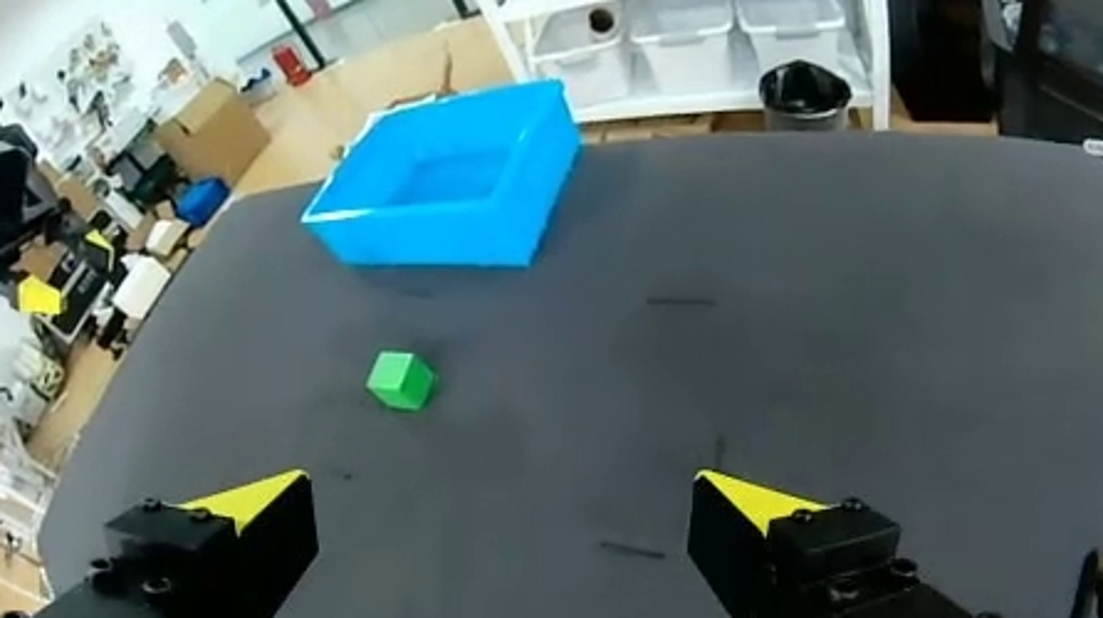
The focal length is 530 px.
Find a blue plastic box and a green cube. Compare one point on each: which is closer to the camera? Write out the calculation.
Blue plastic box: pixel (451, 179), depth: about 52.8 cm
Green cube: pixel (401, 381), depth: about 34.2 cm
Compare the depths: 34.2 < 52.8
Closer: green cube
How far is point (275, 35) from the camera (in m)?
3.790
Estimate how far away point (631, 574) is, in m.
0.233
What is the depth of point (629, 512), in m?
0.256
